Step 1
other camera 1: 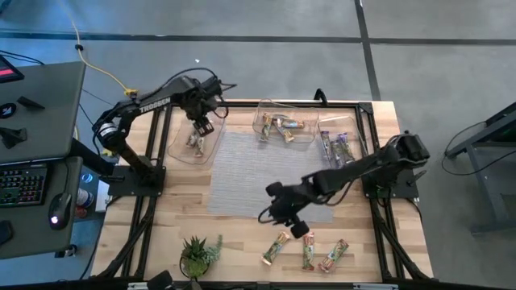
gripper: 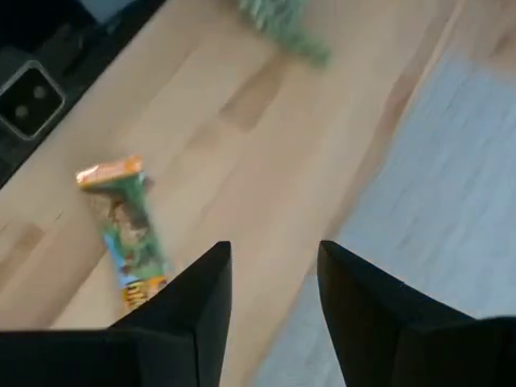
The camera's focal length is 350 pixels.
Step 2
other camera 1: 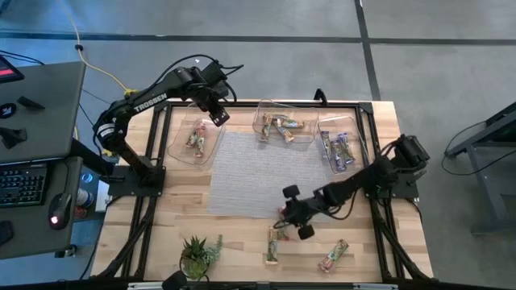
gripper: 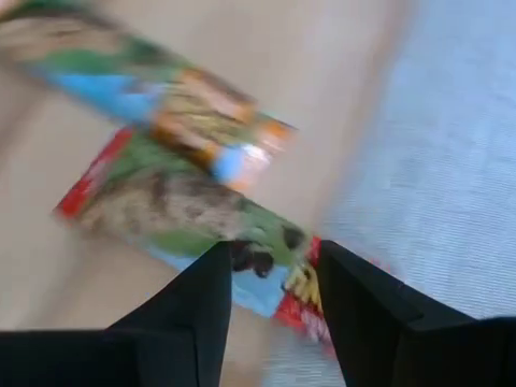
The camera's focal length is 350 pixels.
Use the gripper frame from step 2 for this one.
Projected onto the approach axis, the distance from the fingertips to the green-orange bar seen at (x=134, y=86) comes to 0.052 m.
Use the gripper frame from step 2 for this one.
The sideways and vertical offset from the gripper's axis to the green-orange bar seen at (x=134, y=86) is 0.055 m to the left and 0.047 m up.
